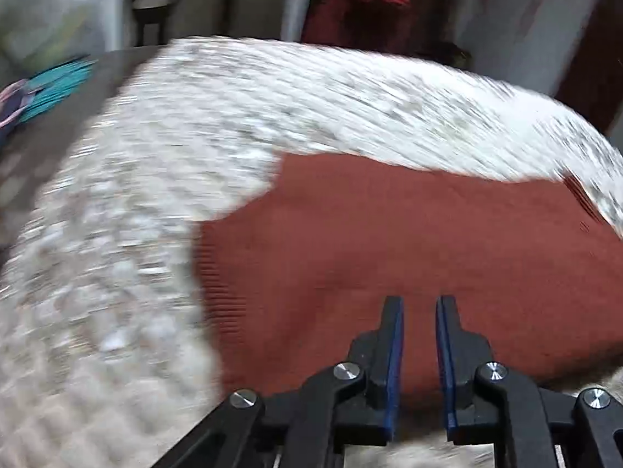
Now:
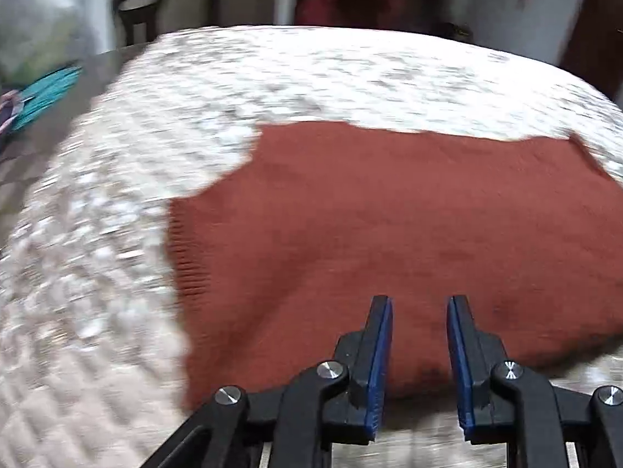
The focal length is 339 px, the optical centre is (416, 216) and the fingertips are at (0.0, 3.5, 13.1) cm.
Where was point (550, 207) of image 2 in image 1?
[545, 245]
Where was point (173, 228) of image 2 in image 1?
[199, 251]
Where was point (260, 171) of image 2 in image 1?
[281, 199]
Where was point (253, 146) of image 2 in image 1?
[273, 172]
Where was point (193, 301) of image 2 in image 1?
[222, 323]
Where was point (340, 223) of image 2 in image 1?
[355, 254]
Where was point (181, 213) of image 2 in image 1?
[206, 236]
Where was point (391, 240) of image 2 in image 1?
[402, 273]
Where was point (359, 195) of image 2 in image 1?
[374, 228]
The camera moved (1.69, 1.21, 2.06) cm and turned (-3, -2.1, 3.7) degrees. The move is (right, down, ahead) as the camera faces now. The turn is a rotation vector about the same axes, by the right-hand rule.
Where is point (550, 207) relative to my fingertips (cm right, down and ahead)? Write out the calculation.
In image 1: (545, 245)
Lens distortion: too large to triangulate
Estimated depth: about 24.3 cm
Right of the camera: about 10.1 cm
Down from the camera: about -0.7 cm
Offset = (right, down, depth) - fingertips = (10.1, -0.7, 24.3) - (0.0, 3.5, 13.1) = (10.1, -4.2, 11.2) cm
Between the fingers? no
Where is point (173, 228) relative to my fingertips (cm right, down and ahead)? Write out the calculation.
In image 1: (199, 251)
Lens distortion: too large to triangulate
Estimated depth: about 15.0 cm
Right of the camera: about -13.2 cm
Down from the camera: about 0.7 cm
Offset = (right, down, depth) - fingertips = (-13.2, 0.7, 15.0) - (0.0, 3.5, 13.1) = (-13.2, -2.8, 1.9) cm
Between the fingers? no
